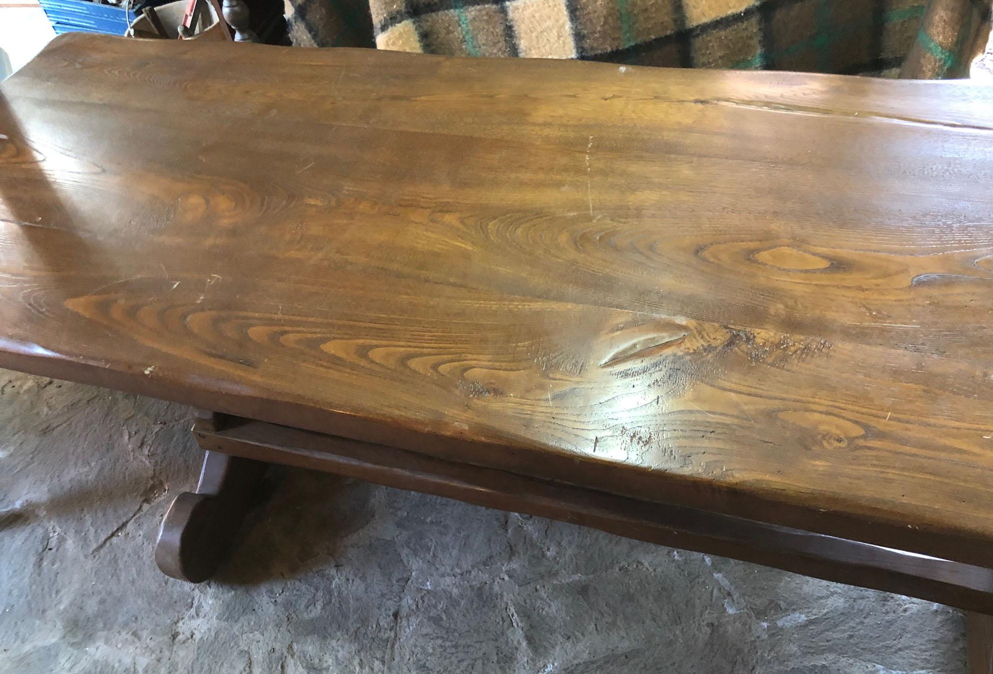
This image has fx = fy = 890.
**Tell me how far into the scene the carved scroll foot seen at column 206, row 517 sits, measured from the camera. In m, please.**
1.418 m

**Which is nearest the camera out of the surface at column 794, row 509 and the surface at column 124, row 48?**
the surface at column 794, row 509

**Camera-to-surface at column 829, row 212 range? In m, please.**
1.074 m

**How far does the carved scroll foot seen at column 206, row 517 sit from the surface at column 829, row 212? In m, please.**
1.030 m

**i need the depth for the surface at column 275, row 313
In m, please.**
1.027 m

**If you stretched a string from the surface at column 275, row 313 straight to the surface at column 124, row 48, how long would it be? In m, please.**
0.729 m

